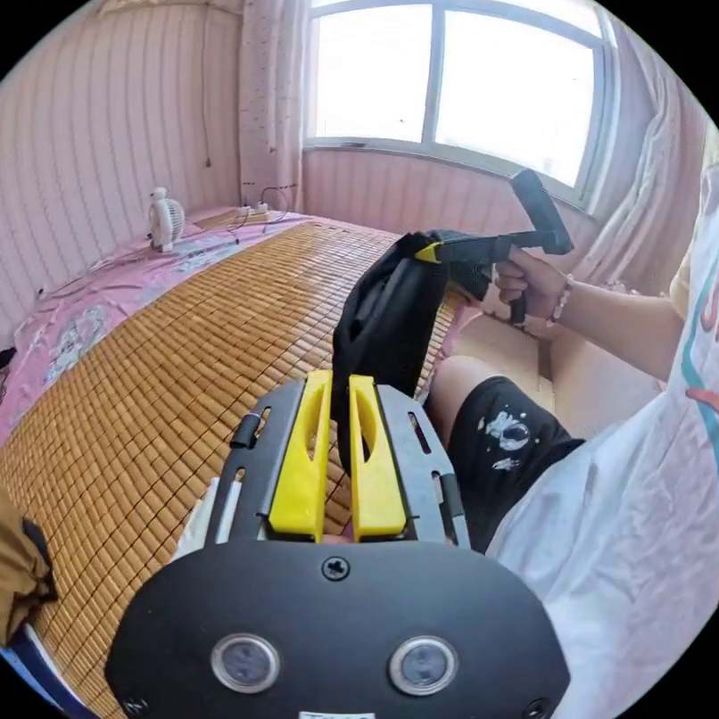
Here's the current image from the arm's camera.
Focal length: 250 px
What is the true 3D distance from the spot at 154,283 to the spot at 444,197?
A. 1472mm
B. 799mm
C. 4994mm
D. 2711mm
A
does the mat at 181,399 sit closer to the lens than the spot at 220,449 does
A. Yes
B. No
B
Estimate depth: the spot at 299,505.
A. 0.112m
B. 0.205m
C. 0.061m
C
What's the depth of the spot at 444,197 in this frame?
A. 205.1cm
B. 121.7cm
B
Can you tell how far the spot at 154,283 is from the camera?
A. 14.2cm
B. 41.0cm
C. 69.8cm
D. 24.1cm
C
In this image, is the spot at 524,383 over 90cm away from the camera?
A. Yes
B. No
A
